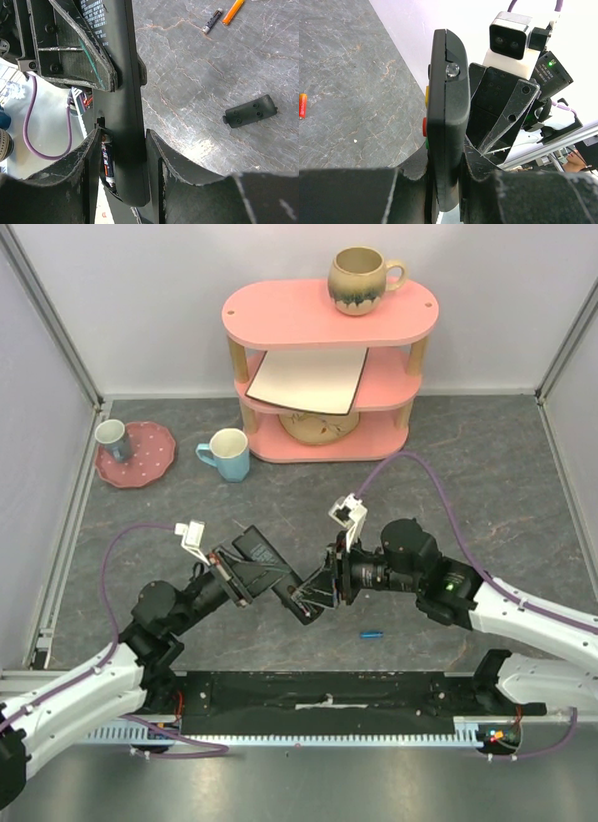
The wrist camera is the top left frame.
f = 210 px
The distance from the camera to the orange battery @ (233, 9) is 318 millimetres.
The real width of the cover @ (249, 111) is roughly 27 millimetres.
